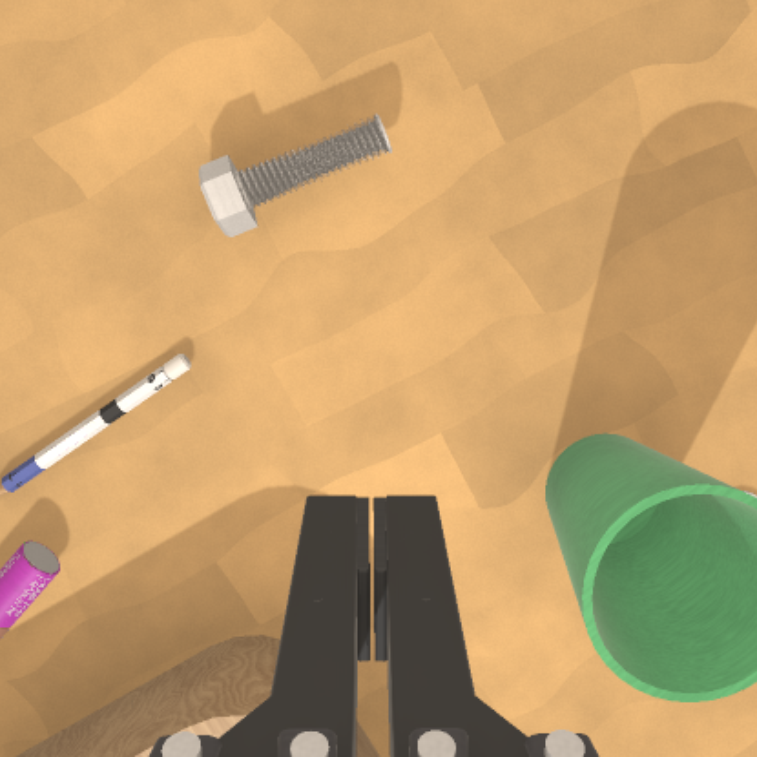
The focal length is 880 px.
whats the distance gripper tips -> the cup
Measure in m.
0.211
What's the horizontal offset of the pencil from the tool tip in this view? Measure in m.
left by 0.109
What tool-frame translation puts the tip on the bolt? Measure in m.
left by 0.034; up by 0.015; forward by 0.189
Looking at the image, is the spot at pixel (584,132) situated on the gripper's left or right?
right
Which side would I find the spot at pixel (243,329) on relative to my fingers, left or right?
left
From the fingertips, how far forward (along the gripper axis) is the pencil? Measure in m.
0.171
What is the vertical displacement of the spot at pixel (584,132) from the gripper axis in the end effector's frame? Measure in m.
up by 0.026
